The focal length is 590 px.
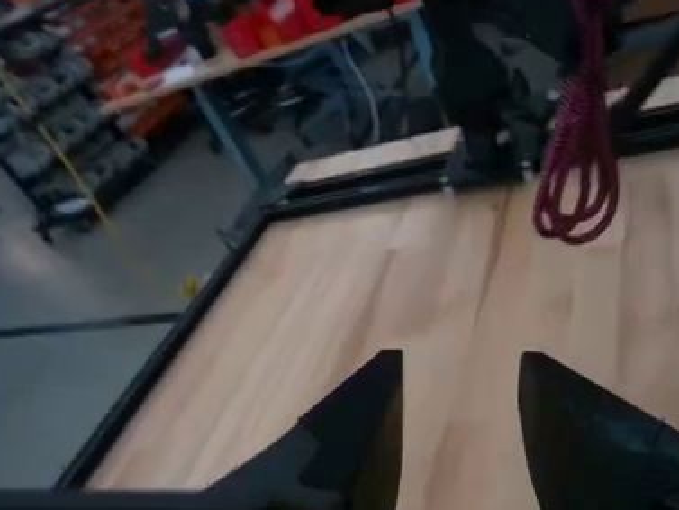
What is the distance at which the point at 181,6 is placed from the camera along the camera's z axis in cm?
281.5

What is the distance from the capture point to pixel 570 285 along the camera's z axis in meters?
0.55

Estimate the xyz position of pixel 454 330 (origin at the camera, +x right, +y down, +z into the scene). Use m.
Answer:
(0.116, 0.076, 0.572)

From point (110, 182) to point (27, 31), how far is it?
1.08 meters

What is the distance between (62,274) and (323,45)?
6.869ft

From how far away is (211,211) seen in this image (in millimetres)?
3584

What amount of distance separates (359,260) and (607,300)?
329mm

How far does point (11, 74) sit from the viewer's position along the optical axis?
4.14 metres

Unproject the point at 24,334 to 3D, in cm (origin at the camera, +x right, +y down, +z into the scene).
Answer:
(-166.2, 42.7, 331.0)

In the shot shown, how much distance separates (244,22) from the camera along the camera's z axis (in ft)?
8.09

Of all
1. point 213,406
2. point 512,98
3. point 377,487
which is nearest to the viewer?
point 377,487

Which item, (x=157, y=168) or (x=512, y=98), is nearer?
(x=512, y=98)

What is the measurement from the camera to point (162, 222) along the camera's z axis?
12.358 ft

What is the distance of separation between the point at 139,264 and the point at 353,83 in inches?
64.34

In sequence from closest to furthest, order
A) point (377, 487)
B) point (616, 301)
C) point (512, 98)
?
point (377, 487)
point (616, 301)
point (512, 98)

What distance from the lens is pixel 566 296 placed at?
54.1 cm

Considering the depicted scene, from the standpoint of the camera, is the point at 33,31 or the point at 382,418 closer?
the point at 382,418

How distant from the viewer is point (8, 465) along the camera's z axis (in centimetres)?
238.8

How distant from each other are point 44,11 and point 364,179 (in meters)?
4.18

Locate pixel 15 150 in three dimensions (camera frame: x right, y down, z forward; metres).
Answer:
(-2.126, -0.686, 4.183)

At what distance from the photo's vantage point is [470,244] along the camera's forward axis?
0.68 m

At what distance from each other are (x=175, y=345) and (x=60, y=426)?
6.545 feet

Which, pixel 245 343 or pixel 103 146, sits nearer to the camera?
pixel 245 343
